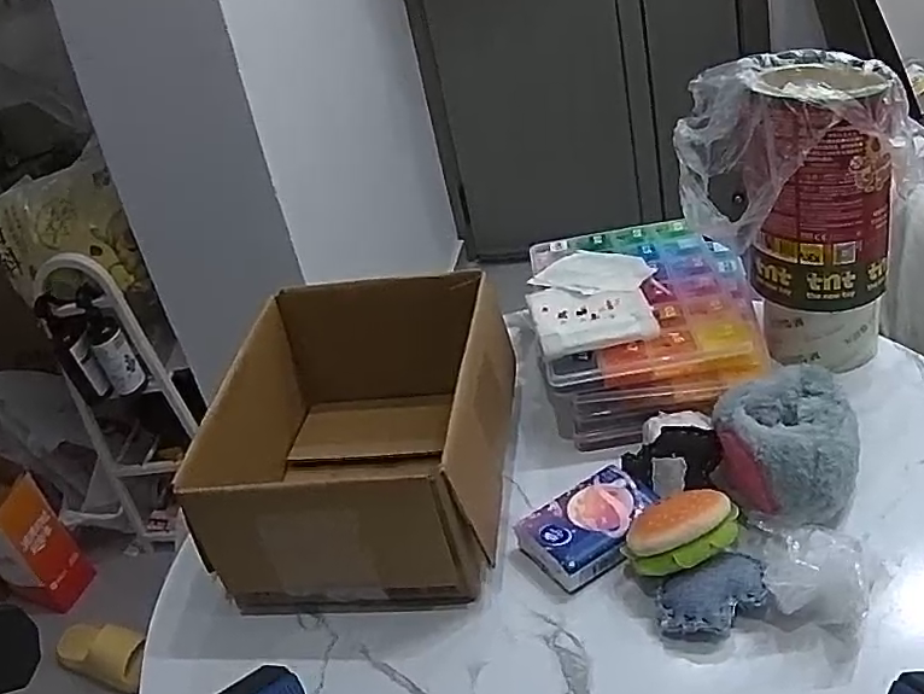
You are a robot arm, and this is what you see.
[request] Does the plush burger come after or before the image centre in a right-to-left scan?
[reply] Before.
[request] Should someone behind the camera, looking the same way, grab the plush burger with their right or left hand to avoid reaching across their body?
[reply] Right.
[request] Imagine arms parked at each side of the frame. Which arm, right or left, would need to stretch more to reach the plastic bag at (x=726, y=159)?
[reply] Left.
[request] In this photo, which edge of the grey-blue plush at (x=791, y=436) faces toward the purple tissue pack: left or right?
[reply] Left.
